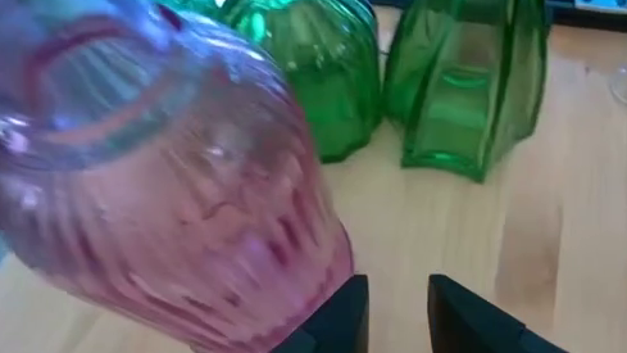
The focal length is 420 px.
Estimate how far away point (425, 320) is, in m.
0.146
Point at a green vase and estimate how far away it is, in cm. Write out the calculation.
Location: (466, 58)
Opposite edges: (386, 82), (543, 82)
Size in the image = 543 − 386 = 157 px
Real size ≈ 6.0 cm
Distance from the camera = focal length × real size / size in the image = 420 × 6.0 / 157 = 16.1 cm
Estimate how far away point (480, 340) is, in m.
0.070
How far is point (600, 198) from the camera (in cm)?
31.9
